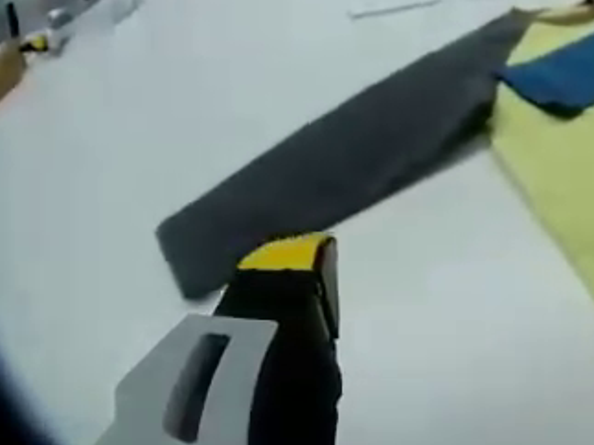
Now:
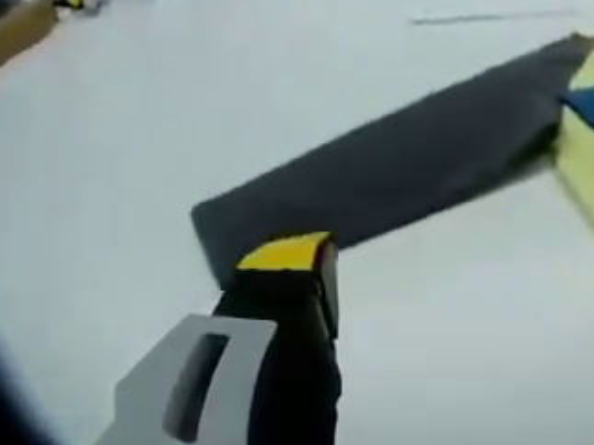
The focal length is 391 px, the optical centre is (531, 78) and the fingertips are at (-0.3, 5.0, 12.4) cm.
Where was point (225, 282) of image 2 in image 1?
[194, 292]
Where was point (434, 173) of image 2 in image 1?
[371, 165]
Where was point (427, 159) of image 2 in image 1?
[365, 151]
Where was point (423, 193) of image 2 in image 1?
[362, 186]
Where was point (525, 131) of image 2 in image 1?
[458, 112]
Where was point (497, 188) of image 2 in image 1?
[433, 173]
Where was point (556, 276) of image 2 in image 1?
[492, 257]
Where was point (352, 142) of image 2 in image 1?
[294, 144]
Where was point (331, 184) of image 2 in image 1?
[293, 184]
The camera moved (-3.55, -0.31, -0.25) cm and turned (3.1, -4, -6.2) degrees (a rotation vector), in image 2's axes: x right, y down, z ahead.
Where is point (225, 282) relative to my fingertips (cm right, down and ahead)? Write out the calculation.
In image 1: (194, 292)
Lens distortion: too large to triangulate
Estimated depth: about 16.3 cm
Right of the camera: about -19.3 cm
Down from the camera: about 12.9 cm
From the fingertips = (right, down, depth) - fingertips = (-19.3, 12.9, 16.3) - (-0.3, 5.0, 12.4) = (-19.0, 7.9, 3.9) cm
Is that point where the fingertips would close? no
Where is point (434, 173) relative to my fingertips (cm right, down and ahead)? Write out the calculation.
In image 1: (371, 165)
Lens distortion: too large to triangulate
Estimated depth: about 28.1 cm
Right of the camera: about -7.2 cm
Down from the camera: about 7.2 cm
From the fingertips = (right, down, depth) - fingertips = (-7.2, 7.2, 28.1) - (-0.3, 5.0, 12.4) = (-6.9, 2.2, 15.7) cm
Is that point where the fingertips would close? no
